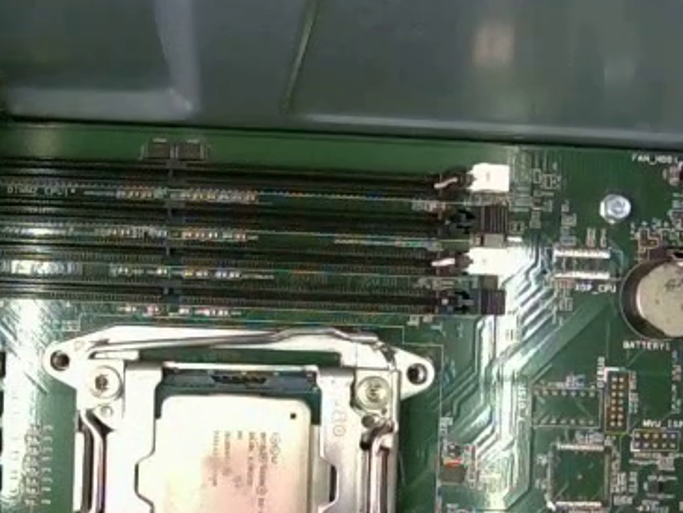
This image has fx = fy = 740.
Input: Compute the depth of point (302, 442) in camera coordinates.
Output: 18.5 cm
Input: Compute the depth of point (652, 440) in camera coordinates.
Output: 20.8 cm
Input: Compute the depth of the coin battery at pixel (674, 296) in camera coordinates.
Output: 20.6 cm
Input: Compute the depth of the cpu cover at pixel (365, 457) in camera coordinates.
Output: 18.9 cm
